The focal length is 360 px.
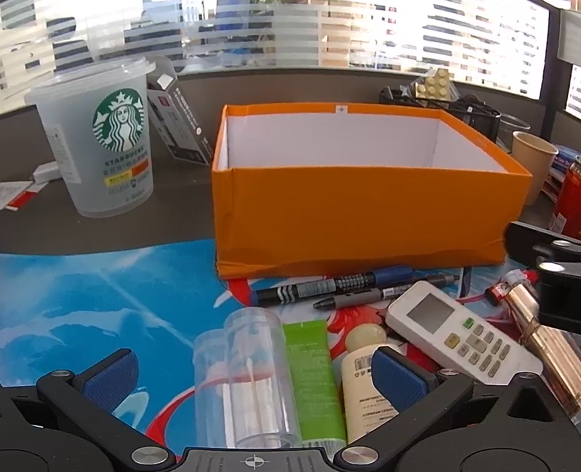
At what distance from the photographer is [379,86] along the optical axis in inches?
21.25

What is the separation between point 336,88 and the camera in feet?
1.751

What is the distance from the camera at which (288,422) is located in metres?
0.156

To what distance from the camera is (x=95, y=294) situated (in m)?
0.286

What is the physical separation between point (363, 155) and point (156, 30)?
35.4 centimetres

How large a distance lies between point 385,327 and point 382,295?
0.029 m

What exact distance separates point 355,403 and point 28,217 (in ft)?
1.560

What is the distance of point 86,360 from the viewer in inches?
8.95

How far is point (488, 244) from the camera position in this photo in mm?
318

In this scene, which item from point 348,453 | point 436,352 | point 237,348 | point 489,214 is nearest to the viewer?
point 348,453

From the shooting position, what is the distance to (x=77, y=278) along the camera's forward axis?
0.986 feet

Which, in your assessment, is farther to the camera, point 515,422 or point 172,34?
point 172,34

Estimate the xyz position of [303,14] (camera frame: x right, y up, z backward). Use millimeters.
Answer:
(27, 336, -468)

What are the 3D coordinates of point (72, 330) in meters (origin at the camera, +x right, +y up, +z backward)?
(-0.180, -0.077, -0.250)

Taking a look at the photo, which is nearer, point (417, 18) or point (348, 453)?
point (348, 453)

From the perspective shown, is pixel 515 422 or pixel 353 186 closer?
pixel 515 422

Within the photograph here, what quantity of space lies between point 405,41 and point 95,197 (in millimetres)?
520

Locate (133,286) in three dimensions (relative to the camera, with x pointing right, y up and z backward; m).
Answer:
(-0.140, -0.044, -0.297)

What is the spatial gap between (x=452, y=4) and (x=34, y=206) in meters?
0.742

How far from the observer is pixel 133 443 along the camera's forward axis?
0.057 metres

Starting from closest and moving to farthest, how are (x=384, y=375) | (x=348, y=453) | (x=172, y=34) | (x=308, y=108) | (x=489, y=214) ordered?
(x=348, y=453), (x=384, y=375), (x=489, y=214), (x=308, y=108), (x=172, y=34)

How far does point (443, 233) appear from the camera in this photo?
300mm

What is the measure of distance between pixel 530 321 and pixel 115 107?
17.36 inches
